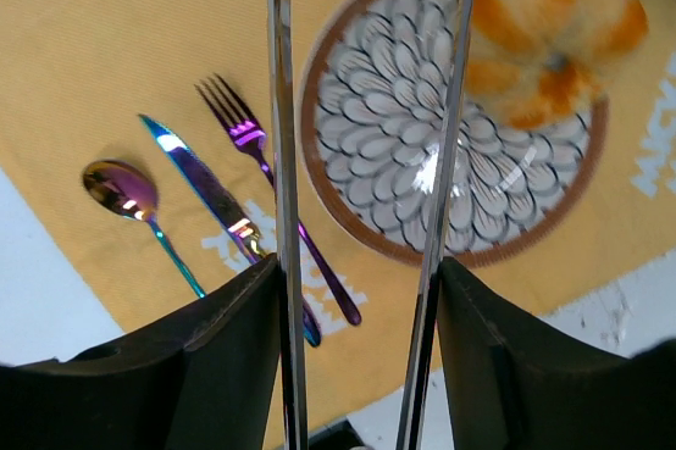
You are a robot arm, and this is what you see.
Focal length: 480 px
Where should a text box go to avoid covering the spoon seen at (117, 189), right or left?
right
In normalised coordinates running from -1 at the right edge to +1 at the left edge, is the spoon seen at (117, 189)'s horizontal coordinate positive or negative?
positive
